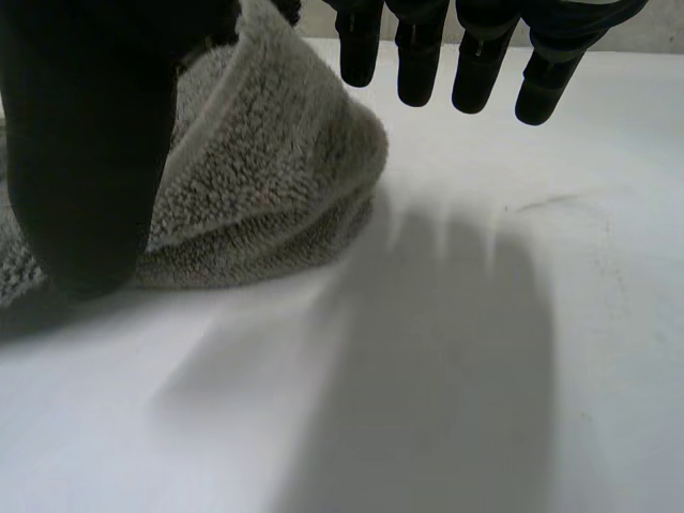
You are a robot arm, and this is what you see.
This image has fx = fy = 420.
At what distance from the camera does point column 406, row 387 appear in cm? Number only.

14.6

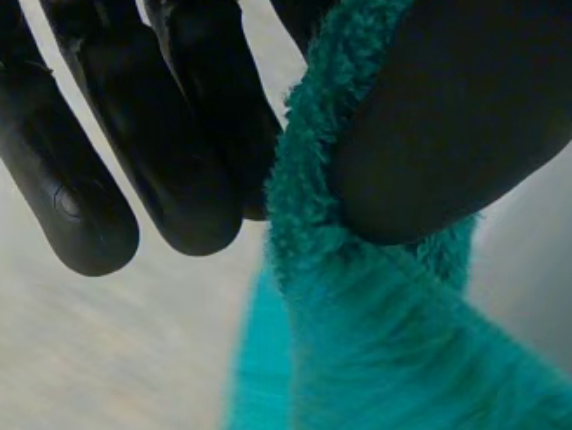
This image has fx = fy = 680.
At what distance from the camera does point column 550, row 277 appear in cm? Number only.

45.3

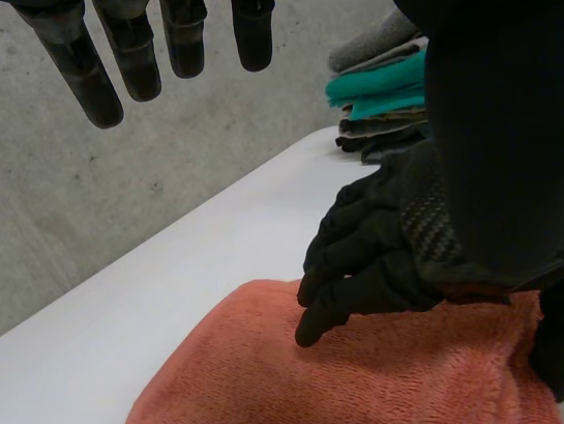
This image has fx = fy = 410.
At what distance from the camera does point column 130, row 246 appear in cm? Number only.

70.0

